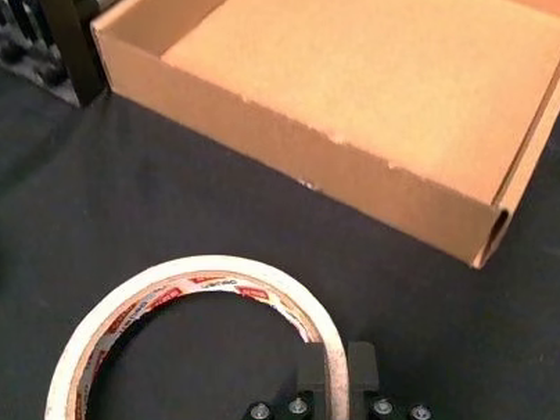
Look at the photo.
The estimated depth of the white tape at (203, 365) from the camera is 19.6 cm.
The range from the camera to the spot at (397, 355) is 19.5 cm.
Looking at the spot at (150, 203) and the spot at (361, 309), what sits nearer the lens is the spot at (361, 309).
